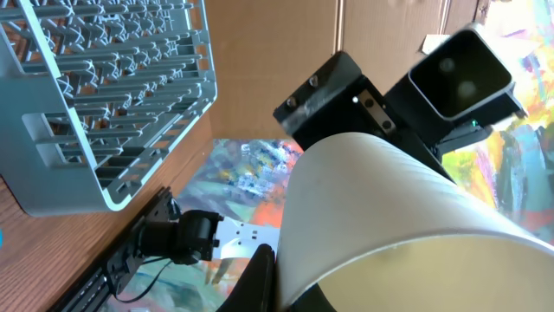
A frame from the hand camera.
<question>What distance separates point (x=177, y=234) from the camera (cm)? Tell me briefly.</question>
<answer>Around 46.7 centimeters.</answer>
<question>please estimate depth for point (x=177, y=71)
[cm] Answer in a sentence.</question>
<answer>Its depth is about 67.7 centimeters.</answer>
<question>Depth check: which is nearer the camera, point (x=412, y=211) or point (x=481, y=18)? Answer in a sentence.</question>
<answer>Point (x=412, y=211) is closer.</answer>
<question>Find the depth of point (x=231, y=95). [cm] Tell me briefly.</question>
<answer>94.8 centimeters or so.</answer>
